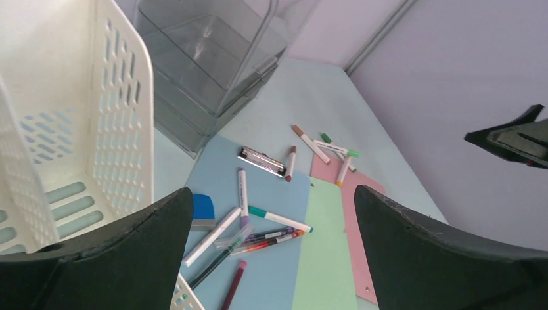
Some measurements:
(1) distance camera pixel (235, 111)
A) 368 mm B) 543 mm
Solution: B)
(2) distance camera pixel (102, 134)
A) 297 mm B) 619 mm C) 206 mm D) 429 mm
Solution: A)
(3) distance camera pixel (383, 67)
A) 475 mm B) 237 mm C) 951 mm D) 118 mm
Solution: C)
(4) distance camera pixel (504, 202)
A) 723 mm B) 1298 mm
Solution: A)
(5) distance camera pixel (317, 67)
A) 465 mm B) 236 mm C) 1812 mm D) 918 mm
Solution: D)
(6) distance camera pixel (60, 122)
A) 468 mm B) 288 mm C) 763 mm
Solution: B)
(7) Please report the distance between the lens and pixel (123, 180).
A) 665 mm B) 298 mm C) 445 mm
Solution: B)
